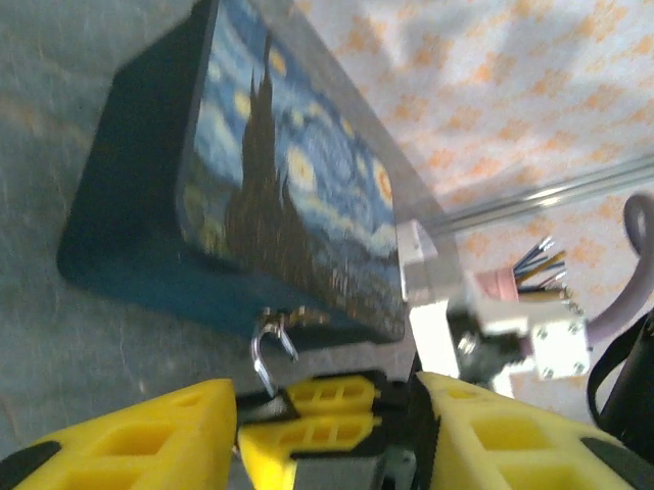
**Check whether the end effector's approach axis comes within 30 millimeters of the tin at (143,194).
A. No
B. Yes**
A

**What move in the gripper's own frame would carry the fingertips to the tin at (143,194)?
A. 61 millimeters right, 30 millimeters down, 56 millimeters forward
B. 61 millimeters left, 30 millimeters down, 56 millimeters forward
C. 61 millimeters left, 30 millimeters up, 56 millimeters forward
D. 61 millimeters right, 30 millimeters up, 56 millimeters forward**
C

